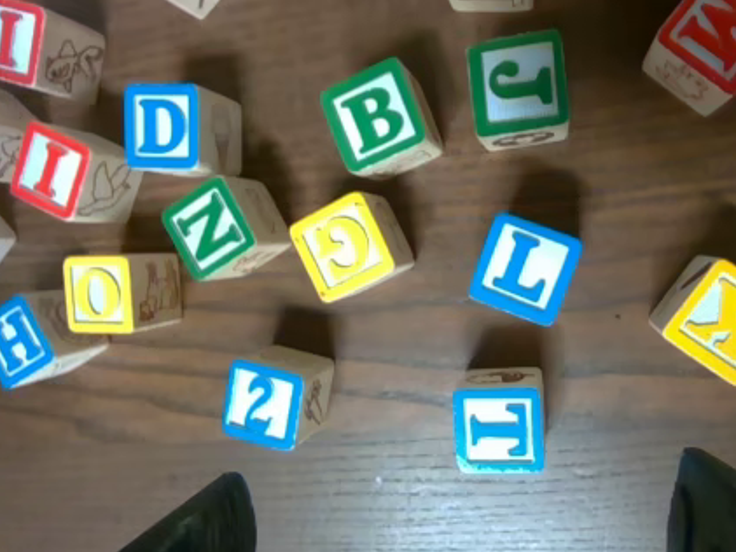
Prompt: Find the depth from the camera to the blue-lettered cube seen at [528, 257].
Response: Estimated at 18 cm.

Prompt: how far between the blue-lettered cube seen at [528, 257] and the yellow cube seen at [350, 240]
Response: They're about 6 cm apart.

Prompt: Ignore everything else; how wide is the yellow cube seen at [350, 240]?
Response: Best guess: 4 cm.

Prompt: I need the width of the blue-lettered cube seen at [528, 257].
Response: The blue-lettered cube seen at [528, 257]: about 3 cm.

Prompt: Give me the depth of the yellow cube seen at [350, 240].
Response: The camera is 20 cm from the yellow cube seen at [350, 240].

